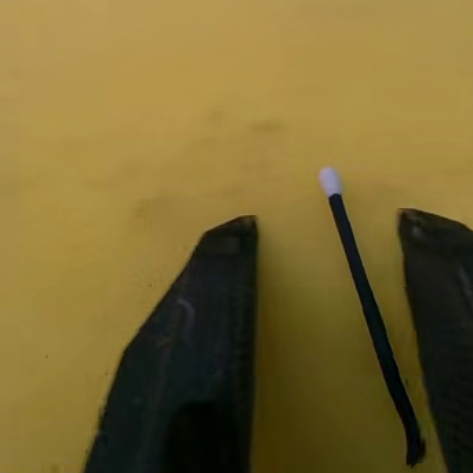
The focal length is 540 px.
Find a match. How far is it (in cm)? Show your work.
Pixel: (367, 308)
Opposite edges: (328, 167), (418, 461)
Span in the image = √((418 - 328)² + (461 - 167)²) = 307 px
Real span ≈ 5.7 cm
Distance = focal length × real span / span in the image = 540 × 5.7 / 307 = 10.0 cm
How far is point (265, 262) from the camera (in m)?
0.102
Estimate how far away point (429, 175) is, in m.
0.115
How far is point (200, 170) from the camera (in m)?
0.115
